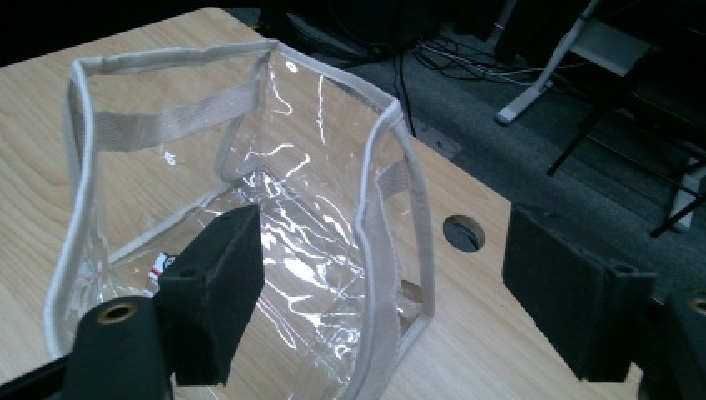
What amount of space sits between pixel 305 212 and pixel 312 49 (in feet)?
4.853

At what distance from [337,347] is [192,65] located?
24.6 centimetres

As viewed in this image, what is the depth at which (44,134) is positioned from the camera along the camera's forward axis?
1.301 ft

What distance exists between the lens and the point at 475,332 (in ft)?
1.104

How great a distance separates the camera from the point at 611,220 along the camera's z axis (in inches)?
53.40

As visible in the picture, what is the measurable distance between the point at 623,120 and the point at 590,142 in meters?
0.341

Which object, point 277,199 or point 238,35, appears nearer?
point 277,199

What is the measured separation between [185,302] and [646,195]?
1.878m

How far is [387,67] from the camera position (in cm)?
170.7

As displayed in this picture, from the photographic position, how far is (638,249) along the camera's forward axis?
129.3cm

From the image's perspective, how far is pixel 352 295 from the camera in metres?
0.338

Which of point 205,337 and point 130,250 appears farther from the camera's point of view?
point 130,250

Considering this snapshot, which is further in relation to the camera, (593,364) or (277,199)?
(277,199)

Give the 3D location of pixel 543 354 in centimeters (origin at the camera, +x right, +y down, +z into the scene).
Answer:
(17.8, 14.4, 33.5)

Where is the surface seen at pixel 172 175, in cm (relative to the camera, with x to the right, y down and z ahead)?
(-19.0, -2.5, 38.0)

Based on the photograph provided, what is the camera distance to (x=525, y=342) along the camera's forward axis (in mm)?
339

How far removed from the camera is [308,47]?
1670mm

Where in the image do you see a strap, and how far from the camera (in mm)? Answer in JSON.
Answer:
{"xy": [170, 124], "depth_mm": 273}
